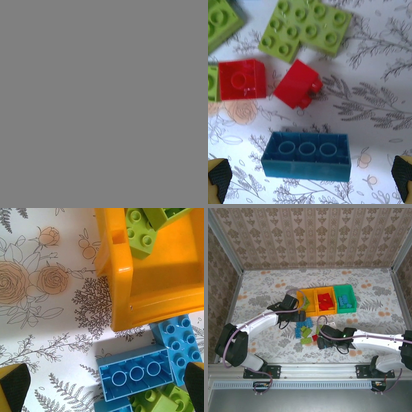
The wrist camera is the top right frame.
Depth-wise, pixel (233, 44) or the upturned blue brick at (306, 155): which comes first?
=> upturned blue brick at (306, 155)
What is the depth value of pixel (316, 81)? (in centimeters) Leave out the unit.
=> 12.1
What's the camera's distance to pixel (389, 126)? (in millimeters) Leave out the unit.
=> 140
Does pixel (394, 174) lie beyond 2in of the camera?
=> yep
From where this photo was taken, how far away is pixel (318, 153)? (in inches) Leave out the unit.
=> 5.0
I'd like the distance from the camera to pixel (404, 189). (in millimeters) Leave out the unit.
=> 84
